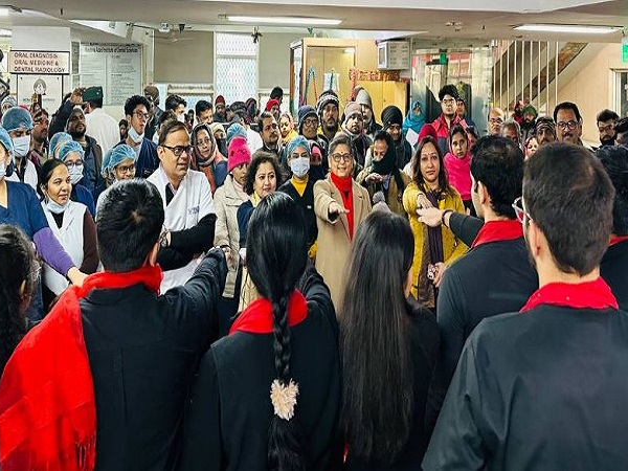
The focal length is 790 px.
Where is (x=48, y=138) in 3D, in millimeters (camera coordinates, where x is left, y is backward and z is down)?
(2447, -7341, -893)

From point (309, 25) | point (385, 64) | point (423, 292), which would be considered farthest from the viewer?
point (385, 64)

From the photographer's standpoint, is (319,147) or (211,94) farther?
(211,94)

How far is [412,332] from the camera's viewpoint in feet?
7.34

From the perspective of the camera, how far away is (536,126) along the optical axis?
25.0 ft

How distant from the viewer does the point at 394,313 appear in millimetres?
2188

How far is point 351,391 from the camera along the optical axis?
2194 millimetres

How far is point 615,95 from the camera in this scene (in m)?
15.2

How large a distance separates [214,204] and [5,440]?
109 inches

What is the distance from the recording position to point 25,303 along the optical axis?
2.16 m

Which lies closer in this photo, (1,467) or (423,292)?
(1,467)

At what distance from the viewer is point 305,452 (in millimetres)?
2147

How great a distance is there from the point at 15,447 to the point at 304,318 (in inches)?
31.2

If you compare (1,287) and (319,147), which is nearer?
(1,287)

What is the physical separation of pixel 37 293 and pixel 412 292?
2.12m

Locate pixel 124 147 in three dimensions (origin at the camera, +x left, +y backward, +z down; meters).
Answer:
(1.18, -4.96, -0.55)

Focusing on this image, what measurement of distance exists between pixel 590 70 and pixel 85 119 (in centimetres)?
1122

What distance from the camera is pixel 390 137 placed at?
5.88 meters

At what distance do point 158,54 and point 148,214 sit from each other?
673 inches

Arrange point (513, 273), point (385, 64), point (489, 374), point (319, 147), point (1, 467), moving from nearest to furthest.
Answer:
point (489, 374)
point (1, 467)
point (513, 273)
point (319, 147)
point (385, 64)

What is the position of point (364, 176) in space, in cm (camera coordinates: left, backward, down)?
(-36, -558, -42)

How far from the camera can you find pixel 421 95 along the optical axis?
42.8 ft

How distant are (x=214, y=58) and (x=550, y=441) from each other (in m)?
18.1
